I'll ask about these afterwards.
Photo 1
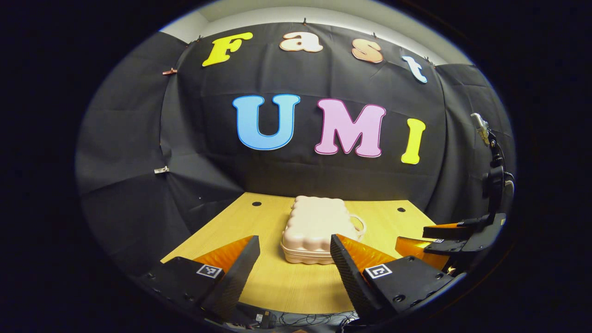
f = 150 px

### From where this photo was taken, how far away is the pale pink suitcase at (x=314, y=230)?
It's about 39.5 centimetres away.

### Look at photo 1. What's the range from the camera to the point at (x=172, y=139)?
Close to 58.6 centimetres.

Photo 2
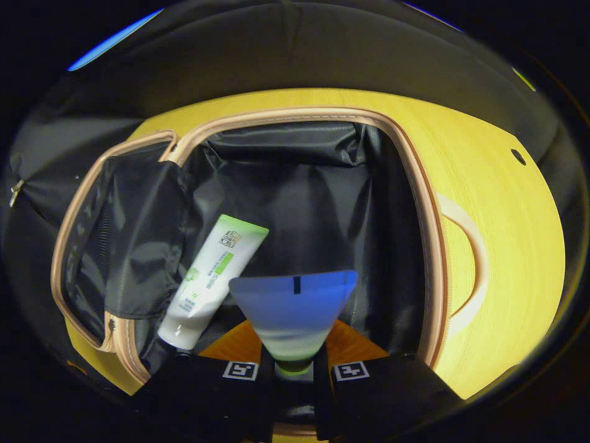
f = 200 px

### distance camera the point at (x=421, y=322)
Maybe 9.1 centimetres.

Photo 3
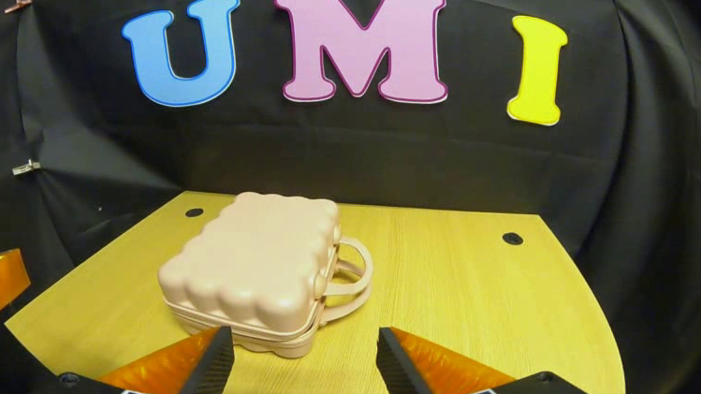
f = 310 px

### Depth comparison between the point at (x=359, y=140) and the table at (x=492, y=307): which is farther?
The point at (x=359, y=140) is the more distant one.

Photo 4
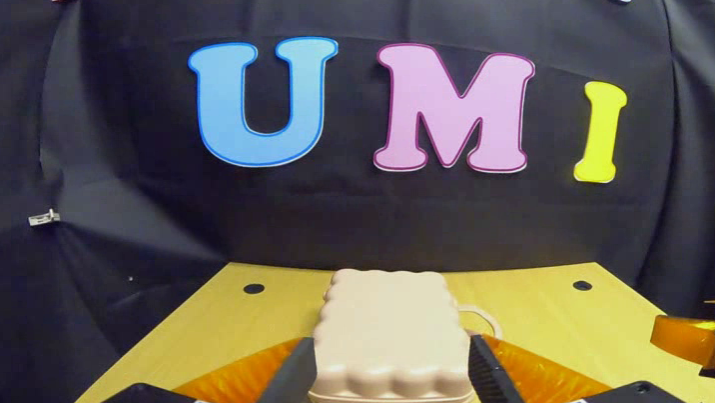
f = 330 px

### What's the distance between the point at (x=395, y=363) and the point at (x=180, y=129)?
I get 66.7 centimetres.

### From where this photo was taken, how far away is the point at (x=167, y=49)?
Roughly 55.8 centimetres.

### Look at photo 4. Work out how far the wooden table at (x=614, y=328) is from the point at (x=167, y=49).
That's roughly 122.5 centimetres.

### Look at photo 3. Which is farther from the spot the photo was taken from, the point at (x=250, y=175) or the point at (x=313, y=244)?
The point at (x=250, y=175) is the farther one.

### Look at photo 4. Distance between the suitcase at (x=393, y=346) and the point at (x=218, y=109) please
Best guess: 59.7 centimetres.

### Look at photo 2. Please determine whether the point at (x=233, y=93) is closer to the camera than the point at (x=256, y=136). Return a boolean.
False

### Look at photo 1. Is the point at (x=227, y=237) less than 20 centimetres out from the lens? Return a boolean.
False

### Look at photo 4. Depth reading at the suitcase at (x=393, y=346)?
The suitcase at (x=393, y=346) sits about 35.9 centimetres away.

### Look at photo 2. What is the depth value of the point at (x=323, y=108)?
16.9 centimetres from the camera.

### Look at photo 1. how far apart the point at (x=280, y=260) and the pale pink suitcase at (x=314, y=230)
~18.3 centimetres

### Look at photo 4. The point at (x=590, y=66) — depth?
I'd estimate 54.6 centimetres.

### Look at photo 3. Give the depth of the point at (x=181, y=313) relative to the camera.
It's about 34.3 centimetres away.

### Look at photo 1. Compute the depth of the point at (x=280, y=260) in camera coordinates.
Estimated at 41.3 centimetres.

